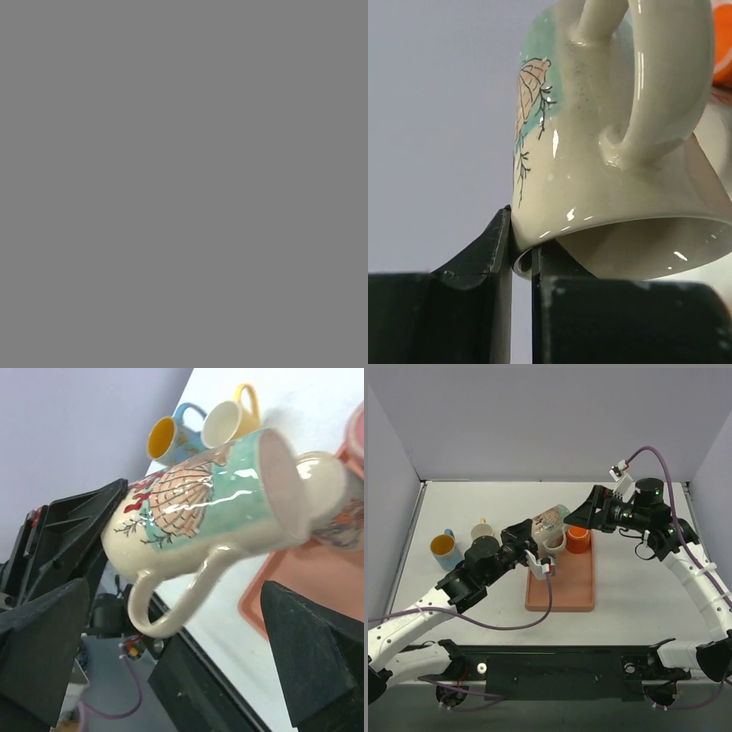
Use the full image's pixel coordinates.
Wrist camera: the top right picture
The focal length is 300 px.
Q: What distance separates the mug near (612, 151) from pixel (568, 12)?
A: ~2.9 inches
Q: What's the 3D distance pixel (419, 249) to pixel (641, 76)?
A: ~24.1 inches
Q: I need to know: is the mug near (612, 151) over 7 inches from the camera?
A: nope
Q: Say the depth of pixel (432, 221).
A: ~23.1 inches
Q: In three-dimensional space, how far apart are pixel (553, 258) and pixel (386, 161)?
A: ~21.6 inches
